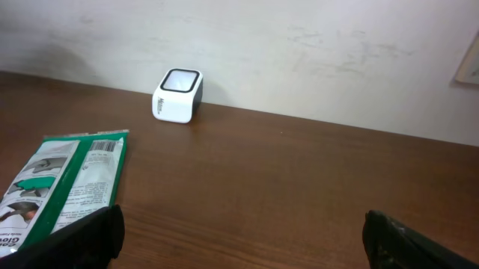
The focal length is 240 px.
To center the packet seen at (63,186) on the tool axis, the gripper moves 229 mm to the left and 123 mm down.
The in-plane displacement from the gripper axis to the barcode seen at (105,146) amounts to 223 mm to the left and 116 mm down.
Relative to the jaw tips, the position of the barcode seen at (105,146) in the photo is higher.
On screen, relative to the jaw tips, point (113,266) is lower.
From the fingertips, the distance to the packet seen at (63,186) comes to 319 mm.
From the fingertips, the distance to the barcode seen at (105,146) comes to 382 mm.
